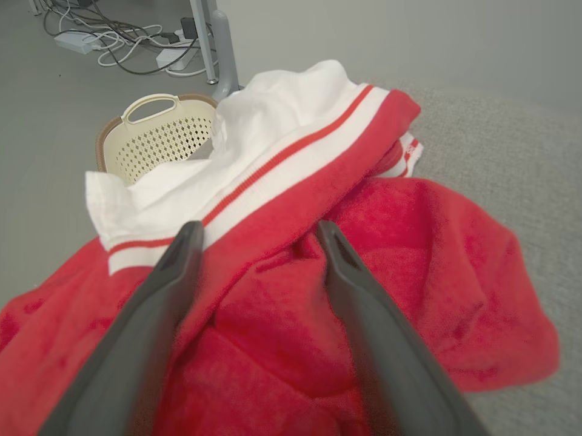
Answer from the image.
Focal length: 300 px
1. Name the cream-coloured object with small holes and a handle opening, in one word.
Basket
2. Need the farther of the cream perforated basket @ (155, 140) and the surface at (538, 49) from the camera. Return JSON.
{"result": "cream perforated basket @ (155, 140)"}
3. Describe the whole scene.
Two dark, blurry gripper fingers are over a crumpled piece of red fabric with white and red striped trim, resting on a grey surface. Behind it, a cream-coloured container with holes sits near a metal leg. Tangled cables and white electrical items lie on the floor in the upper left.
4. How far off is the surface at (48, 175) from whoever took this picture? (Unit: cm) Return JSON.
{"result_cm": 73.5}
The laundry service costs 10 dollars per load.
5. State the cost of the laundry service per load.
10 dollars
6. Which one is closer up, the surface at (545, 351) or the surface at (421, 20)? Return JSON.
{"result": "surface at (545, 351)"}
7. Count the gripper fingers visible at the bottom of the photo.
There are two gripper fingers.
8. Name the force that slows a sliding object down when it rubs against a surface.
Friction
